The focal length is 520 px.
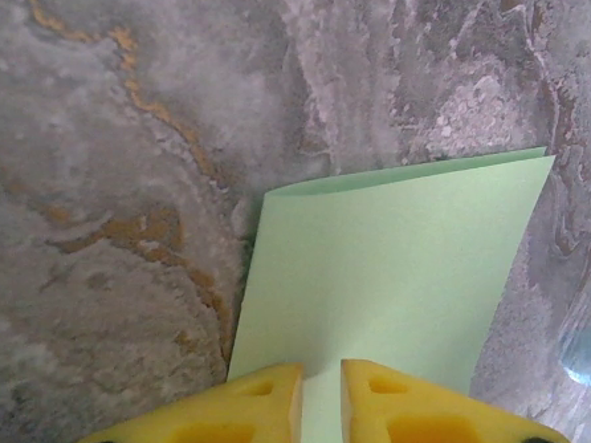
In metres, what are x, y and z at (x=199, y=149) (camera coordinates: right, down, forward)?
(-0.011, -0.009, 0.062)

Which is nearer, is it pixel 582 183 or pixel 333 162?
pixel 333 162

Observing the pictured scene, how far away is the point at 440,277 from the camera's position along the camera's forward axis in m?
0.118

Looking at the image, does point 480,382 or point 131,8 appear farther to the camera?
point 480,382

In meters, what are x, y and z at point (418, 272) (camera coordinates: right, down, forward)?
(0.026, 0.011, 0.109)

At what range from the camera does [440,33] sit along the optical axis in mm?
85

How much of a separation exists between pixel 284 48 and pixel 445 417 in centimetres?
5.3

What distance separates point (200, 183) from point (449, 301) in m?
0.083

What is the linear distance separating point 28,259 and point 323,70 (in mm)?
43

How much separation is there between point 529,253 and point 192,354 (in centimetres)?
11.9

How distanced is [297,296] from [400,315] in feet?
0.117

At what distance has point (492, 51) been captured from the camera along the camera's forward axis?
0.322 feet

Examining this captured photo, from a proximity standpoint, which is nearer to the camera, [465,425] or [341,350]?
[465,425]

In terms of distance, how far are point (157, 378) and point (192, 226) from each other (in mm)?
22

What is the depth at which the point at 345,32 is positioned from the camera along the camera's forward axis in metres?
0.070

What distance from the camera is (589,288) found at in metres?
0.228

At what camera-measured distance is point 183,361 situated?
7.4 centimetres

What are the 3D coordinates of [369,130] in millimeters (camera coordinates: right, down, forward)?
(12, -14, 82)

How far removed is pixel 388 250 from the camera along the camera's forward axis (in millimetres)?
98

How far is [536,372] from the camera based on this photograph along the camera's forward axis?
0.714 ft

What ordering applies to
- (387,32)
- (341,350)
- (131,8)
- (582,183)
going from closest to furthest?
(131,8), (387,32), (341,350), (582,183)

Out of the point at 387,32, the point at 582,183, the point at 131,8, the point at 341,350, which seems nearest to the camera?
the point at 131,8

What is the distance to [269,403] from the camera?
74 mm
